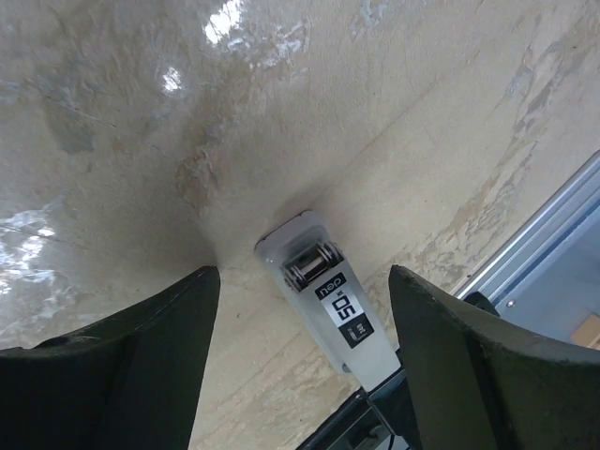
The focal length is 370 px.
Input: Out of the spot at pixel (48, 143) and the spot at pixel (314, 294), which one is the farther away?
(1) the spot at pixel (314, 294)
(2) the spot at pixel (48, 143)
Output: 1
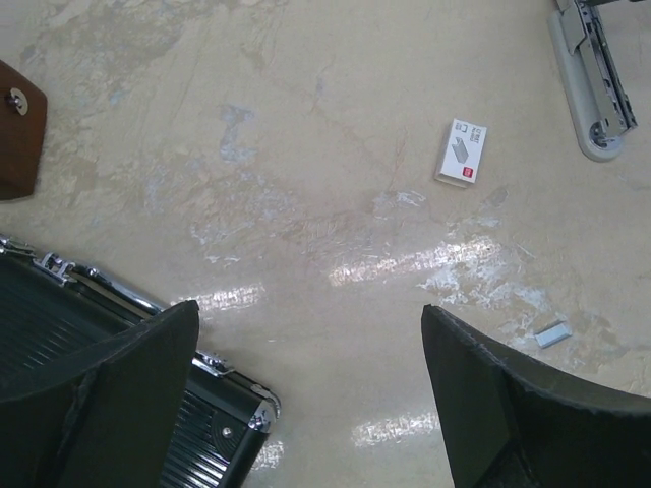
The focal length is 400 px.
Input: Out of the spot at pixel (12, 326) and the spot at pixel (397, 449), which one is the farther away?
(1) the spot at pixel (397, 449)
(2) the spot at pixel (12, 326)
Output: 1
